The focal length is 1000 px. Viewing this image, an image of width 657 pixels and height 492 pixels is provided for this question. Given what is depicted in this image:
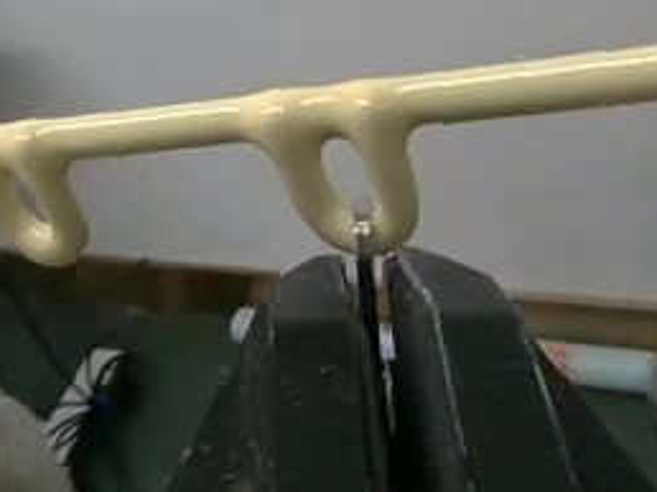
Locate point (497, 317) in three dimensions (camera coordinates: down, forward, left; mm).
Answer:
(6, 83, -14)

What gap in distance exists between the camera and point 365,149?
0.332ft

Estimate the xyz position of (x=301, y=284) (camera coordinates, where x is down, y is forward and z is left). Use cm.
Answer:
(0.3, 8.7, 0.2)

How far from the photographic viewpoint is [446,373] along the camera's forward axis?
0.251ft

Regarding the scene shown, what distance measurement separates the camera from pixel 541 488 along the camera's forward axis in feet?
0.22

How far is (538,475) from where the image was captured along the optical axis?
6.8cm

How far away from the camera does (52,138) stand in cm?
11.4

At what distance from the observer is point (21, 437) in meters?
0.17

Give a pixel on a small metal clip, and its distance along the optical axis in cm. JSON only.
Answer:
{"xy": [360, 238], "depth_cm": 10.2}

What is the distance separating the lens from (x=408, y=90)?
10.0cm

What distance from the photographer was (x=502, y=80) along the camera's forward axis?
9.9 centimetres
